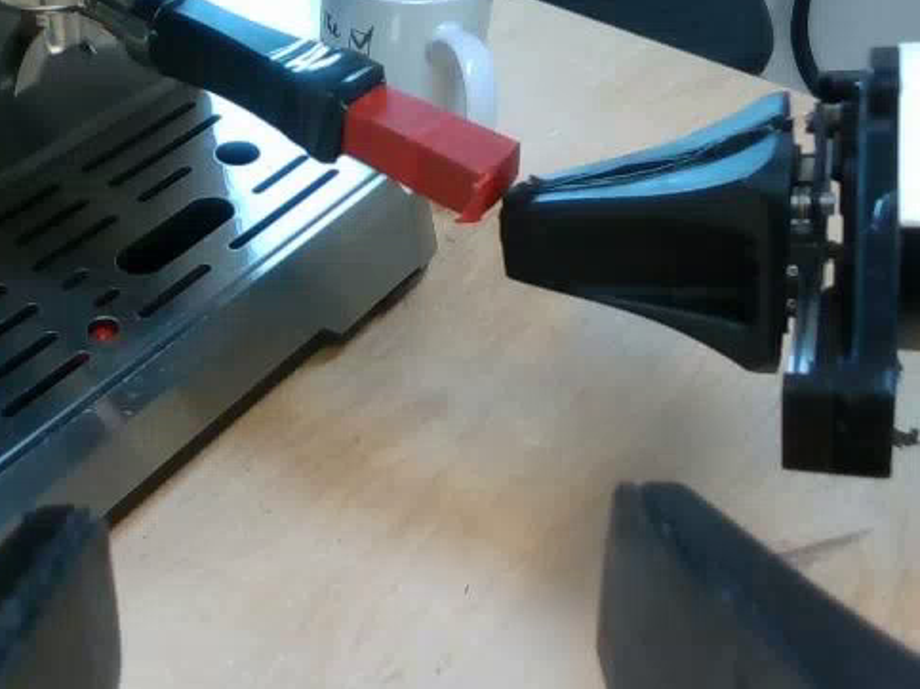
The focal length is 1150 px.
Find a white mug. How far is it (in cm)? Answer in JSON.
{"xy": [421, 10], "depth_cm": 50.6}
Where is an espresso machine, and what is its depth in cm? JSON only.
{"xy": [12, 261], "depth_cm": 42.2}
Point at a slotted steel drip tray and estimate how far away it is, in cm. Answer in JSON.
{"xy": [37, 351], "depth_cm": 39.3}
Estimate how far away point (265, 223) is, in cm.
44.3
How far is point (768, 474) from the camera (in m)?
0.435
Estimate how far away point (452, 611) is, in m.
0.385
